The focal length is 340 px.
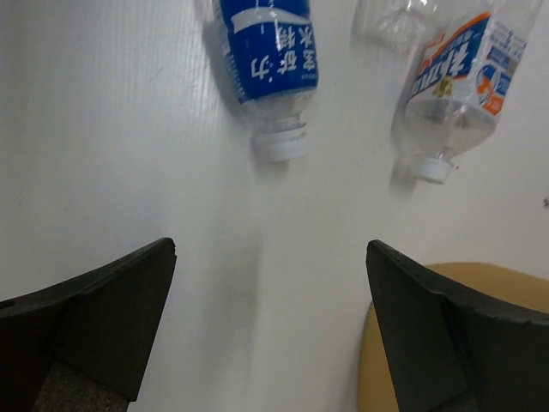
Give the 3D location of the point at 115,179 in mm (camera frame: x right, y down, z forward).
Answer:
(-121, -17, 243)

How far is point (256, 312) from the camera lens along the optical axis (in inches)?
11.66

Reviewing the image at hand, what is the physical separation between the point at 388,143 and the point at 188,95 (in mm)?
180

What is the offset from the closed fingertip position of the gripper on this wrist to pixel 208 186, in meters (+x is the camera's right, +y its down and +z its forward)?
(-0.052, -0.032, 0.116)

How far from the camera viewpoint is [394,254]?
0.12 m

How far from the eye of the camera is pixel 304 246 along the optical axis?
0.985 feet

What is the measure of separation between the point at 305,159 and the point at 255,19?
12.0 centimetres

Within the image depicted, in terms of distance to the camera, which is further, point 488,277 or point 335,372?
point 335,372

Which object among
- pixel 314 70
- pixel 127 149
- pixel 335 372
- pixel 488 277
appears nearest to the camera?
pixel 314 70

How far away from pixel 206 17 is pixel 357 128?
0.15 meters

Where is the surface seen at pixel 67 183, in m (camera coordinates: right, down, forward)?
(-0.151, -0.014, 0.234)

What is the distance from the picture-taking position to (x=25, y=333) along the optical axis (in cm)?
6.4

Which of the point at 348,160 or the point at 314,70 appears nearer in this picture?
the point at 314,70

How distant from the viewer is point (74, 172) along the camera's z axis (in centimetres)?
23.4

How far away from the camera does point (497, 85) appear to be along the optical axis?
0.26 metres

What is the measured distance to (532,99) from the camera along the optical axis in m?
0.36

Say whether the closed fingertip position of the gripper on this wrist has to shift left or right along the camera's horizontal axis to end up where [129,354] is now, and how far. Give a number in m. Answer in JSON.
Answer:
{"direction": "left", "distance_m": 0.043}

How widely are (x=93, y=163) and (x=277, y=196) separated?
0.14 metres

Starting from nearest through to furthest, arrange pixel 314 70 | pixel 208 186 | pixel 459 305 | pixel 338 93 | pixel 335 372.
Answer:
pixel 459 305, pixel 314 70, pixel 208 186, pixel 338 93, pixel 335 372

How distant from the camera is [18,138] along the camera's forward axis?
0.724 ft

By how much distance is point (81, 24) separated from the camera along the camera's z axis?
22.1 cm

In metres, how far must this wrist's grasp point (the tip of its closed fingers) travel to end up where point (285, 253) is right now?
0.15

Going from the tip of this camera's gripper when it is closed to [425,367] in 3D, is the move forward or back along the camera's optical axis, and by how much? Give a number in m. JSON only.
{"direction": "back", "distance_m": 0.061}

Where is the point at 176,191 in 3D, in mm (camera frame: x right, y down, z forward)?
(-81, -9, 258)

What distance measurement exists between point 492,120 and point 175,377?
334 millimetres

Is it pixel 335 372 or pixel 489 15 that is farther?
pixel 335 372

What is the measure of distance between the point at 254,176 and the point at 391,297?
17.9 cm
